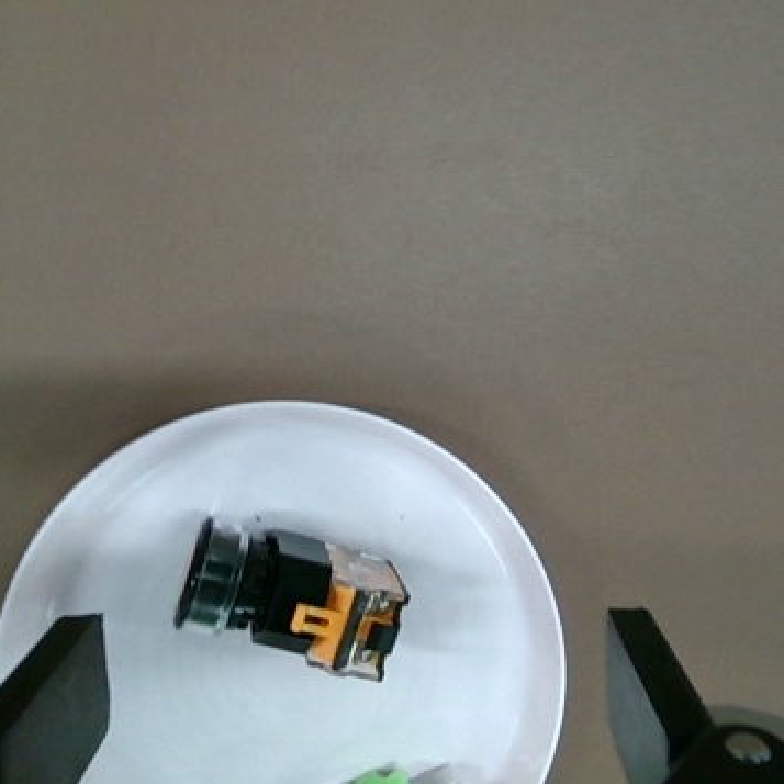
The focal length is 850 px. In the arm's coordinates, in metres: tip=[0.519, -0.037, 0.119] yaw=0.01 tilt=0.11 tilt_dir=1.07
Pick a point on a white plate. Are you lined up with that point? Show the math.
White plate: pixel (227, 732)
Going straight down, the gripper lands at: (356, 487)
Offset right in the image ≈ -0.046 m
Offset up in the image ≈ -0.085 m
Image right, in the arm's axes = (cos(yaw), sin(yaw)) = (cos(0.01), sin(0.01)) = (1.000, 0.010)
Image up, in the arm's axes = (-sin(yaw), cos(yaw)) = (-0.010, 1.000)
Move = offset right × image right + offset up × image up = -0.046 × (1.000, 0.010) + (-0.085) × (-0.010, 1.000) = (-0.045, -0.085) m
Goal = tip + move = (0.519, -0.037) + (-0.045, -0.085) = (0.474, -0.122) m
Distance to move = √((-0.045)² + (-0.085)²) = 0.096 m
Lined up (within 0.02 m)? 0.096 ≥ 0.02, so no
